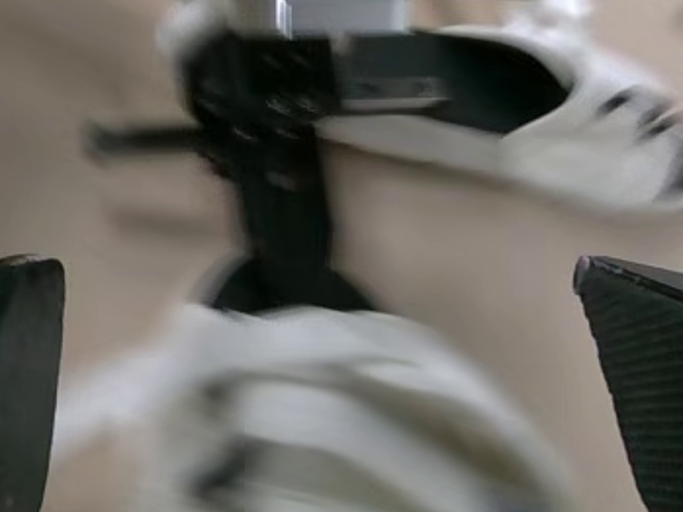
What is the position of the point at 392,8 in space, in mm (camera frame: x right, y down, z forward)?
(16, -77, 238)

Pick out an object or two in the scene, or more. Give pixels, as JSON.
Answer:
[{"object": "blurred sandal", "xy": [363, 475]}]

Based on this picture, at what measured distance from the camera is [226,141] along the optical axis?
10.70 inches

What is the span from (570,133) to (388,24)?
16.9 cm

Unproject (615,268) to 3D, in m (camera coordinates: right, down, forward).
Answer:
(0.036, 0.002, 0.106)

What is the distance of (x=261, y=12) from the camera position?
0.228 m

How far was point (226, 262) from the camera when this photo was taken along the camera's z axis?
309 mm

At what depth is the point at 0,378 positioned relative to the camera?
0.241 feet

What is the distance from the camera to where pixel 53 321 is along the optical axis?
96 millimetres

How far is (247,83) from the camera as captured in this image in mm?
245

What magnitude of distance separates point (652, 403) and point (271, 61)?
179mm

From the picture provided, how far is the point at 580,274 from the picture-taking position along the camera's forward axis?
11.5 centimetres

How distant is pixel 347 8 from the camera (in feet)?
0.757
